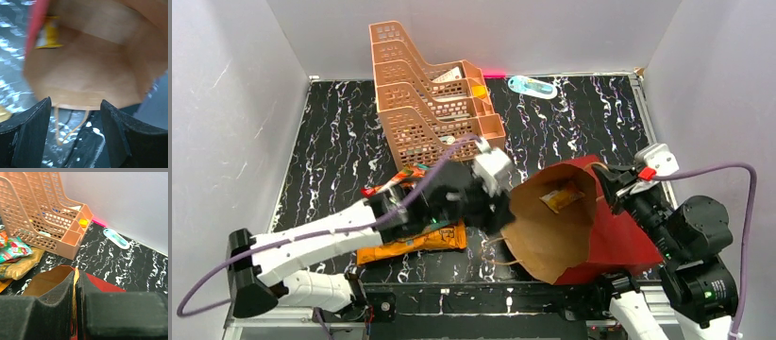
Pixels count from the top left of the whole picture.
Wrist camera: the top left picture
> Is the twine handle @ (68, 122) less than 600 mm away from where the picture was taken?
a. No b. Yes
b
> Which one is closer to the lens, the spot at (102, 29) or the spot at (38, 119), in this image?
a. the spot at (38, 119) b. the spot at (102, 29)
a
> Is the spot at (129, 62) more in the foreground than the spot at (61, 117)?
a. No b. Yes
a
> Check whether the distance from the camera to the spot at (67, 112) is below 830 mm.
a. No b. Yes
b
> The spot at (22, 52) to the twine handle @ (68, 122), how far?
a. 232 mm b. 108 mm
a
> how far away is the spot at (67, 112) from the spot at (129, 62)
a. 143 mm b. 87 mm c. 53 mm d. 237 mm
d
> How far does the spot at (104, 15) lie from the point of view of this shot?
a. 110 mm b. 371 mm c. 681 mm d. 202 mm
b
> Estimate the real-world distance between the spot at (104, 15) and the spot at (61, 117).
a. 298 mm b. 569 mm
a
